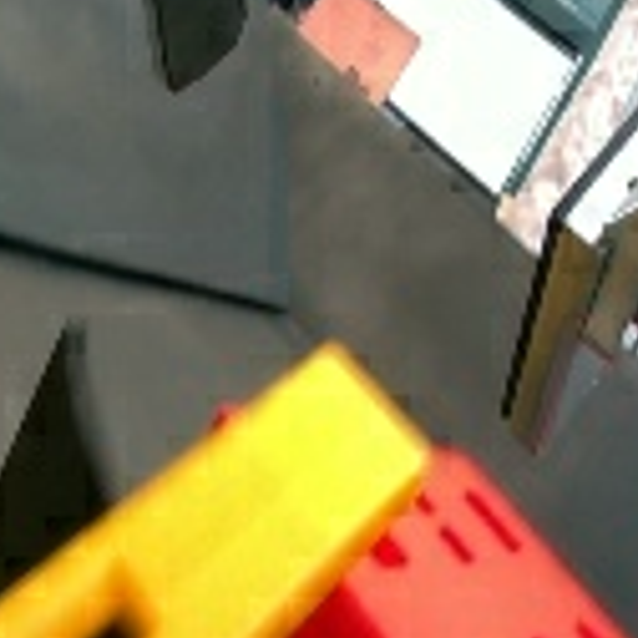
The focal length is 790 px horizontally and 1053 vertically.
What distance separates the peg near [255, 483] from the camera? Measure in cm. 18 cm
For this image, determine the depth of point [53, 270]. Measure in cm. 42 cm
What distance separates point [422, 113] from the camera? Measure in cm. 256 cm
Depth ordering question: point [301, 164] in front of point [513, 589] relative to the camera? No
For the log: distance between the peg near [255, 483] and point [53, 270]? Measure in cm. 27 cm
please estimate depth for point [275, 68]
Measure in cm. 69 cm
Does point [544, 43] appear closer to the camera than point [453, 417] in this picture? No
